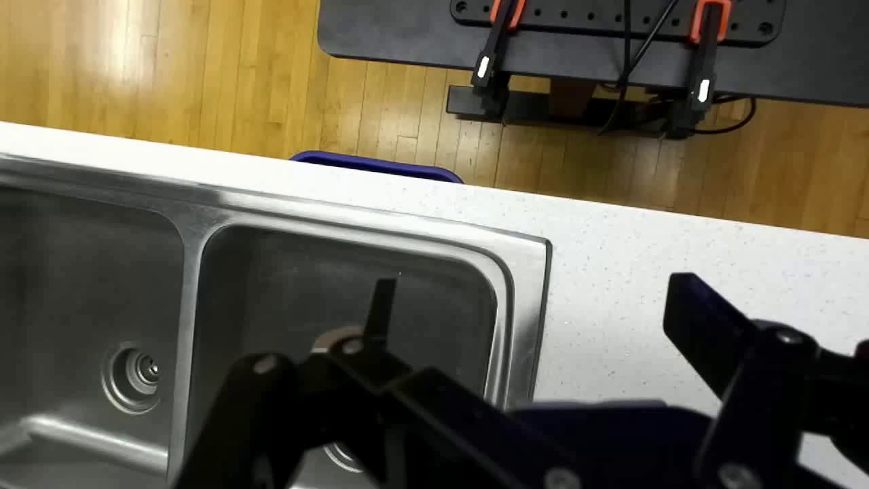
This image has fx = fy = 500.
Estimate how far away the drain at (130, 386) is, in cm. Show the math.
True size ≈ 11.1 cm
Opposite edges: (130, 343), (130, 413)
Apparent size = 413 - 343 = 70 px
Depth = focal length · true size / apparent size = 500 · 11.1 / 70 = 79.3 cm
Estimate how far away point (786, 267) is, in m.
0.459
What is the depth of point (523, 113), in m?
1.287
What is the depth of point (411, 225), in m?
0.529
